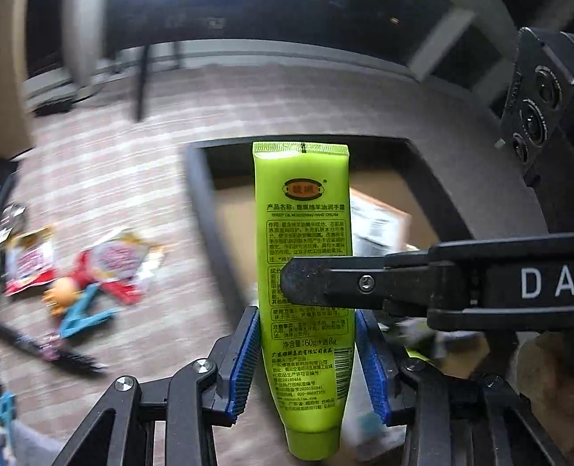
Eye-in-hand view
1. Farther one, point (181, 66) or point (184, 388)?
That would be point (181, 66).
2. In terms of distance from the camera, by what margin does point (245, 83) exceed point (235, 370)?
Just about 292 millimetres.
3. Is distance camera to point (497, 74) smaller than 1500 millimetres? (yes/no)
yes
4. How much more distant than point (264, 205) is point (273, 128)?
Close to 228 millimetres.
5. Determine the distance from point (181, 66) to point (264, 205).
Roughly 380 millimetres in a straight line.
